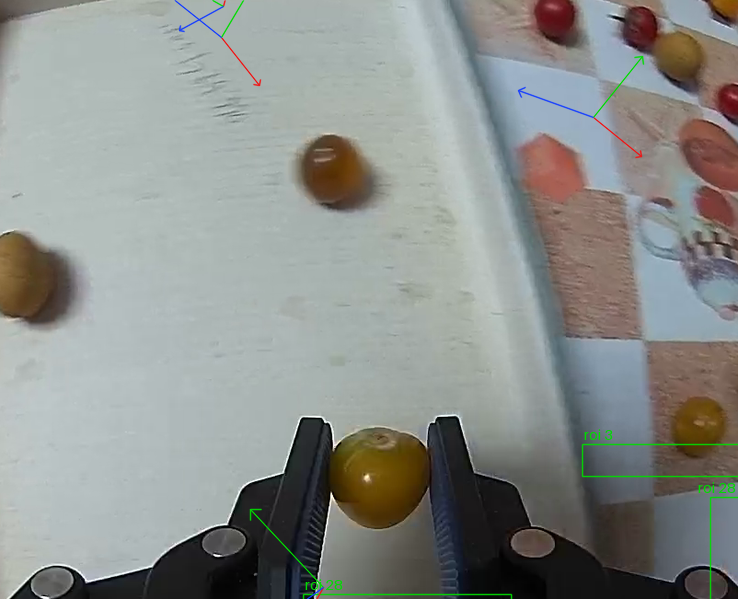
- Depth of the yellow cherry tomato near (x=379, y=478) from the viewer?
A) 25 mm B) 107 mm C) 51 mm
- B)
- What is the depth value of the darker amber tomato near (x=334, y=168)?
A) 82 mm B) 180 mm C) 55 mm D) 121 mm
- B)
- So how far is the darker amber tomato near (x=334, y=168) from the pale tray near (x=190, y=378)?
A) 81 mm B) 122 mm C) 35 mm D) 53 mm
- A)
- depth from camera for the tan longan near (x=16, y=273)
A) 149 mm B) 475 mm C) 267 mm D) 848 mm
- A)
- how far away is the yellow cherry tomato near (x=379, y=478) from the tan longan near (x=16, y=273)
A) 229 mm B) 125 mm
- B)
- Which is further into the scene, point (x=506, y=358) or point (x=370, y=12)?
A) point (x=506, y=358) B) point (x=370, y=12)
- B)
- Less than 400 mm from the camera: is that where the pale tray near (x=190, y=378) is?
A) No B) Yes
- B)
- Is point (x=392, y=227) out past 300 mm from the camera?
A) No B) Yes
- A)
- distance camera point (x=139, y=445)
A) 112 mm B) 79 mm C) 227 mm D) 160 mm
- D)
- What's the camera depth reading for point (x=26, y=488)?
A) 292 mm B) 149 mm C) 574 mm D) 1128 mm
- B)
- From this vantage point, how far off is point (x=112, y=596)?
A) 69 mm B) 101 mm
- A)
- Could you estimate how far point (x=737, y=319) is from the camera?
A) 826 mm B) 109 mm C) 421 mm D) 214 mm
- D)
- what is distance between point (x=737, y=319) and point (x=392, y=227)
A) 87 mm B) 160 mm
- B)
